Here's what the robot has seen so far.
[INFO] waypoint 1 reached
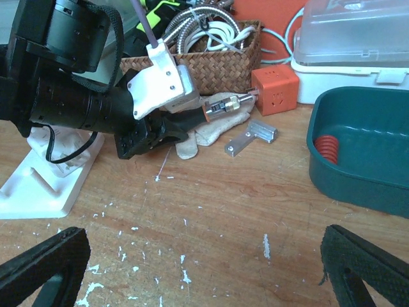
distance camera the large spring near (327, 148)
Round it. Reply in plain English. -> Approximately 31 centimeters.
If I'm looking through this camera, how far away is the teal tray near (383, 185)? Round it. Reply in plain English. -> About 23 centimeters from the camera.
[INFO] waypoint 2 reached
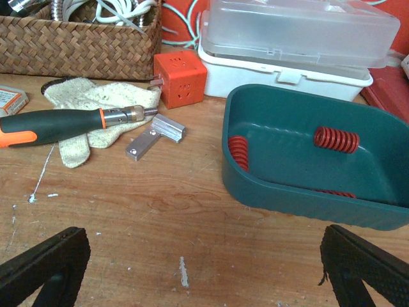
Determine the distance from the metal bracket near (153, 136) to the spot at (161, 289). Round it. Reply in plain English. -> That's roughly 18 centimeters.
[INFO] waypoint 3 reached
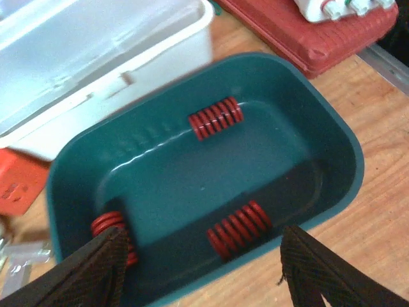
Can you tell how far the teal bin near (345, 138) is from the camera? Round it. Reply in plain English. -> 19 centimeters or so.
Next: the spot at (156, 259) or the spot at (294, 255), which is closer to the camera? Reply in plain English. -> the spot at (294, 255)
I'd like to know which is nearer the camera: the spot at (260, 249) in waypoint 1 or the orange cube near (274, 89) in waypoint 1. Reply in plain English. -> Looks like the spot at (260, 249) in waypoint 1.
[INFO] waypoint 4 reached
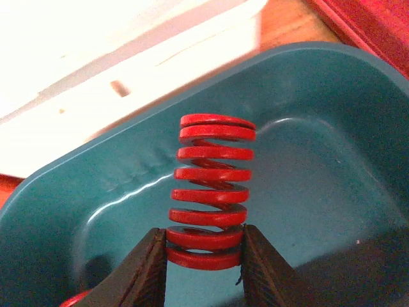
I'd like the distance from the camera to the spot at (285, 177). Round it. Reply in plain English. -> Close to 17 centimeters.
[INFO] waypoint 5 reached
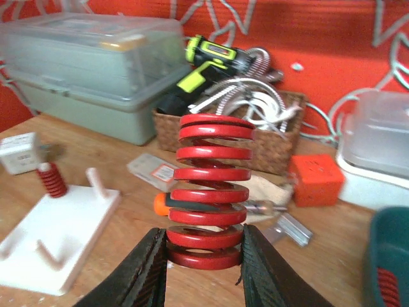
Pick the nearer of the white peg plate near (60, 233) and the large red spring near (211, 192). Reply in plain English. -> The large red spring is closest.
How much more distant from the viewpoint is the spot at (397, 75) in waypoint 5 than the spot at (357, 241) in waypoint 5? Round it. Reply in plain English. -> About 9 centimeters further away.
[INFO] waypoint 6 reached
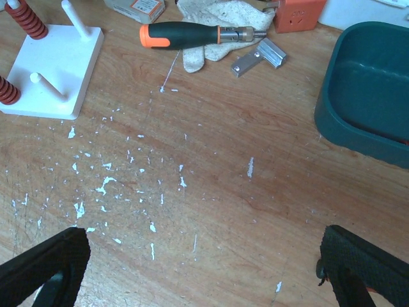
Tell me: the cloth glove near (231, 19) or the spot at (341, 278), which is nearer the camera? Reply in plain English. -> It's the spot at (341, 278).
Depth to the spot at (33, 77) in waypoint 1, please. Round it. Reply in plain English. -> The spot at (33, 77) in waypoint 1 sits about 21 centimeters away.
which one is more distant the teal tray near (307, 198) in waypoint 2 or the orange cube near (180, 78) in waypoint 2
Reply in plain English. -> The farther one is the orange cube.
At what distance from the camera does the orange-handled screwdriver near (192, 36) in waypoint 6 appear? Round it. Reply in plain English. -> About 36 centimeters from the camera.
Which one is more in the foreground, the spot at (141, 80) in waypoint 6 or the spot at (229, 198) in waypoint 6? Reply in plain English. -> the spot at (229, 198) in waypoint 6
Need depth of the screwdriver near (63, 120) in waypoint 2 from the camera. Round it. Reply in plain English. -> 28 centimeters.
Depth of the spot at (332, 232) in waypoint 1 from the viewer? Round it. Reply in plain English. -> 9 centimeters or so.
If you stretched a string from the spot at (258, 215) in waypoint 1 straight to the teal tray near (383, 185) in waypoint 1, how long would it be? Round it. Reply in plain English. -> roughly 13 centimeters
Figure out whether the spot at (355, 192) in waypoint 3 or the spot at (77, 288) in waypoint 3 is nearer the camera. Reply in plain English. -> Going with the spot at (77, 288) in waypoint 3.
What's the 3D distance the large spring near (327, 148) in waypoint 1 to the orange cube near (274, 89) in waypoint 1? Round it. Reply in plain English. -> My estimate is 13 centimeters.
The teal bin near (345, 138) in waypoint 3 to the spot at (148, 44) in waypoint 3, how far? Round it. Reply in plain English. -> Roughly 20 centimeters in a straight line.
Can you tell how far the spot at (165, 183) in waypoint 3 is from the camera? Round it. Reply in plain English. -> The depth is 26 centimeters.
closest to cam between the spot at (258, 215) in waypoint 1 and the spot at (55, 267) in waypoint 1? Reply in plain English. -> The spot at (55, 267) in waypoint 1, by the look of it.
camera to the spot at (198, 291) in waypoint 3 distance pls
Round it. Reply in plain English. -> Around 22 centimeters.
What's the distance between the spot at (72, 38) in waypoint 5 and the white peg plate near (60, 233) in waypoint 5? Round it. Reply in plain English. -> About 35 centimeters apart.
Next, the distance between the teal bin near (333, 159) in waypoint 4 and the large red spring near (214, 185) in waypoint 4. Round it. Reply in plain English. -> My estimate is 12 centimeters.
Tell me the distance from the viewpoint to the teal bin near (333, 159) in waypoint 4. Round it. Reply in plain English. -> Approximately 17 centimeters.
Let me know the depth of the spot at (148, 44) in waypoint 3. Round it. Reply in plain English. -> I'd estimate 24 centimeters.
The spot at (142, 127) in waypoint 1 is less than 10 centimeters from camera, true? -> No.
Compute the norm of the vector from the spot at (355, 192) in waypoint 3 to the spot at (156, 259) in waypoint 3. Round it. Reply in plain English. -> I get 18 centimeters.
